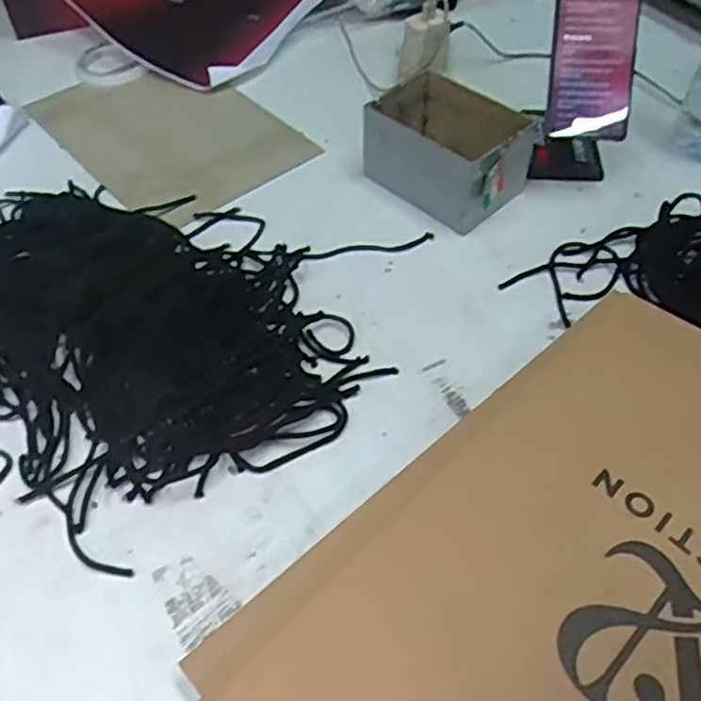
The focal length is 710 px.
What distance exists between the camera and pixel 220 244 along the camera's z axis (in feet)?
2.18

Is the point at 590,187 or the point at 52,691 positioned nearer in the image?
the point at 52,691

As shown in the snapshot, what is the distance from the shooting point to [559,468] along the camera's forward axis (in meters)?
0.45

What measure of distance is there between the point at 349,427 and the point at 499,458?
13.3cm

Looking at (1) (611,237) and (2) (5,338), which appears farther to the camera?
(1) (611,237)

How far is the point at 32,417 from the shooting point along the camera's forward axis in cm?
55.1

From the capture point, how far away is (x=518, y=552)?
0.43 metres

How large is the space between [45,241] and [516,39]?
0.69 m

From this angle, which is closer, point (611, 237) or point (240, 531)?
point (240, 531)

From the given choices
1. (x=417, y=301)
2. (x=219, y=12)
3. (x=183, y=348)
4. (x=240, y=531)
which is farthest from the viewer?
(x=219, y=12)

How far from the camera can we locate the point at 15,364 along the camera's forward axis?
574mm

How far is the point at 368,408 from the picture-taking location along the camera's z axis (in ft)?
1.81

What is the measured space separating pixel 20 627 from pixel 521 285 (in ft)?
1.53

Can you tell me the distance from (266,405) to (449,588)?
19.6 centimetres

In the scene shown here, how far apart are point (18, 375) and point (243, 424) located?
0.634 feet

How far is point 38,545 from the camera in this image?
484 mm

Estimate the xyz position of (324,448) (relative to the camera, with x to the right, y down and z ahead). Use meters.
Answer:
(-0.019, 0.073, 0.529)

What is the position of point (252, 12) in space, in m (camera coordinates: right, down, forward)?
(-0.134, -0.460, 0.964)

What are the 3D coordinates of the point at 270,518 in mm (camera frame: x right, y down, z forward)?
(-56, 118, 495)

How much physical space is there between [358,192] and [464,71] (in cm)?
32.8

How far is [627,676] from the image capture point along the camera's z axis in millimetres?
388

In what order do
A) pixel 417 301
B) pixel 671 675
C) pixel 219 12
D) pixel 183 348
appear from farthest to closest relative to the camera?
pixel 219 12
pixel 417 301
pixel 183 348
pixel 671 675

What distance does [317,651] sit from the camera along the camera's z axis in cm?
41.5
